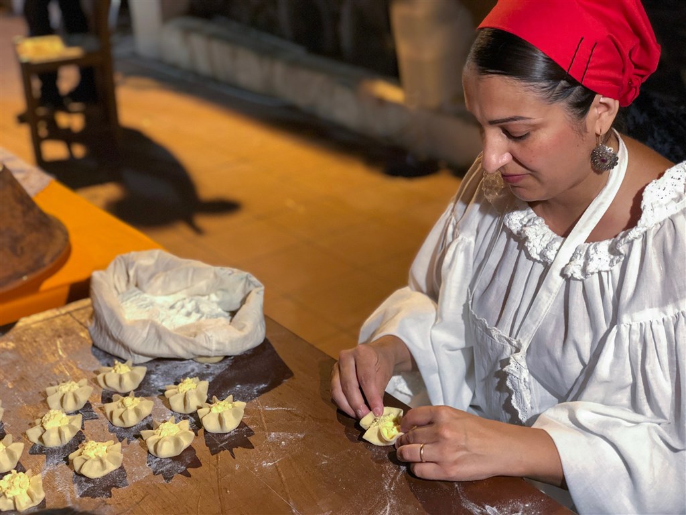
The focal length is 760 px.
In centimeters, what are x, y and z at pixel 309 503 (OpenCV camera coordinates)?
(-5, 38, 118)

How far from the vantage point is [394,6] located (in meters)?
5.07

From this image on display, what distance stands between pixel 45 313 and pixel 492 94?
1.12m

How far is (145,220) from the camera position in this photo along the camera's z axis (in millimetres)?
4715

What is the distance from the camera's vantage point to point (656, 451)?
1.28 meters

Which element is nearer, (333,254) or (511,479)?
(511,479)

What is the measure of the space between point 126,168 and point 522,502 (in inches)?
189

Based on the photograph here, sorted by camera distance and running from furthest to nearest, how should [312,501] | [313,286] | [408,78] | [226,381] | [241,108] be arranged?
[241,108], [408,78], [313,286], [226,381], [312,501]

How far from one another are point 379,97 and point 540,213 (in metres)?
4.14

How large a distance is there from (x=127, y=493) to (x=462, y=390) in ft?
2.65

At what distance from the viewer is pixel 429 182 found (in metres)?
5.13

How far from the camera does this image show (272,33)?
6426 millimetres

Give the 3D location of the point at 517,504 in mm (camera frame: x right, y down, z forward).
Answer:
(270, 383, 1176)

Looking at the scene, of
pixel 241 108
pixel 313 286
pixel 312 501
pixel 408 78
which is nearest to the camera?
pixel 312 501

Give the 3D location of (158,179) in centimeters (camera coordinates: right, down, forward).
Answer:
(-131, -55, 538)

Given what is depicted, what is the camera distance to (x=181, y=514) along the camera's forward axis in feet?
3.82

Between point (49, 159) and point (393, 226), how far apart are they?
107 inches

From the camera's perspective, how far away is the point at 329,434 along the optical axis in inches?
52.7

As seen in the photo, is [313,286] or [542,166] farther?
[313,286]

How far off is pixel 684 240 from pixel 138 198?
166 inches

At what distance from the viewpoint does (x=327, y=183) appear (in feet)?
16.9

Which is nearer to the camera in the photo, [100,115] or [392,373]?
[392,373]

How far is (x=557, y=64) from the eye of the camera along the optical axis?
49.1 inches
